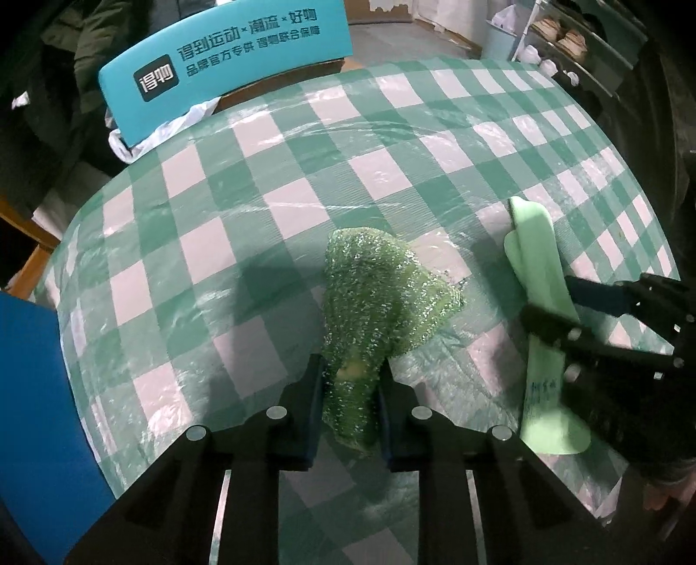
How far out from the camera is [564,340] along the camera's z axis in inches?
3.74

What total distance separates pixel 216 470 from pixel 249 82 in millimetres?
390

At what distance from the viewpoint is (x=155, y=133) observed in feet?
0.753

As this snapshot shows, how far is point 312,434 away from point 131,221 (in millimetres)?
178

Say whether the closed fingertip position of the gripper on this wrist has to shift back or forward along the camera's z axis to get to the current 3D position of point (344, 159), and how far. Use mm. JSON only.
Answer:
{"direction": "forward", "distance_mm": 29}

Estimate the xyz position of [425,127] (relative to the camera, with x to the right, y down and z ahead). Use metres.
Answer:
(0.060, -0.126, 0.169)

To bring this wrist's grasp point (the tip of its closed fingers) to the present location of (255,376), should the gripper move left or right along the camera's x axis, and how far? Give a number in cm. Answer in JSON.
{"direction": "left", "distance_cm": 4.5}

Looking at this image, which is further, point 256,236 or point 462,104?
point 462,104

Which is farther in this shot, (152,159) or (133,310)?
(152,159)

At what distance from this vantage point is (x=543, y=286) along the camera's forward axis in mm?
144

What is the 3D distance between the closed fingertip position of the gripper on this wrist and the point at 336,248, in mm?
58

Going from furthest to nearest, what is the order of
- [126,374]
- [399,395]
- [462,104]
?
[462,104], [126,374], [399,395]

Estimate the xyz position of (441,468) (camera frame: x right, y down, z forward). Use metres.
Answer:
(0.023, 0.042, 0.051)

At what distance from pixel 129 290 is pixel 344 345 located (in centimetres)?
13.7

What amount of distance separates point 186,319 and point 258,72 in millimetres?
326

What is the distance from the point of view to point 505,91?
0.599 ft

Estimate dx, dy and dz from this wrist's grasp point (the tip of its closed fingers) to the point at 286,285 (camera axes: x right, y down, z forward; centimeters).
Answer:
(-3.1, -3.9, 0.8)

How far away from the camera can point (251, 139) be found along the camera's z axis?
155 millimetres

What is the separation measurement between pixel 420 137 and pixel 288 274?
5.40 inches

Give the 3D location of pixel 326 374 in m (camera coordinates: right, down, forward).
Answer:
(-0.008, 0.032, 0.100)

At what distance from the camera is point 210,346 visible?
4.95 inches

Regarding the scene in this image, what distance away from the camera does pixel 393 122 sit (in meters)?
0.167

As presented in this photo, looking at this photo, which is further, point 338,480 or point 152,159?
point 152,159

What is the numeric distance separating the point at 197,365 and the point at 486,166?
235 millimetres

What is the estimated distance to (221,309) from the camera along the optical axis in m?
0.132

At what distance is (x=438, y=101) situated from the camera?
0.173 m

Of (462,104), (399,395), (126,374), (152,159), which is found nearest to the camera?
(399,395)
